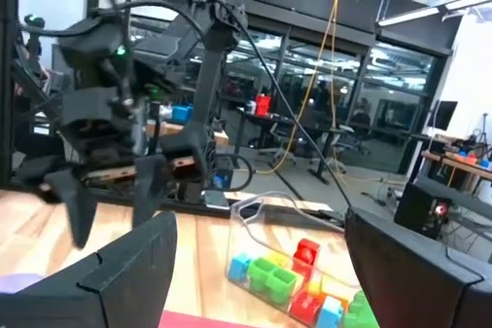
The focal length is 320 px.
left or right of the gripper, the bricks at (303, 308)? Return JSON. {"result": "right"}
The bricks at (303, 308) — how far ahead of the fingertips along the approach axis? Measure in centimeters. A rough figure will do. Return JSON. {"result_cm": 22}
